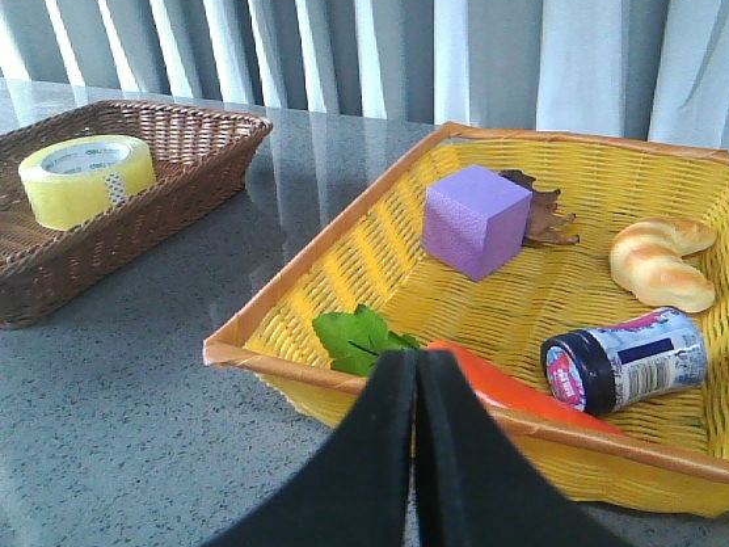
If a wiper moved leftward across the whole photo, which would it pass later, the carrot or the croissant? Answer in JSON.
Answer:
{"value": "the carrot"}
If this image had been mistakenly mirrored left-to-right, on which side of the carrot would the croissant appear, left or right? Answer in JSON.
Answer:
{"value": "left"}
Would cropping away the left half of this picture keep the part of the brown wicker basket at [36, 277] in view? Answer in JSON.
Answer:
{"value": "no"}
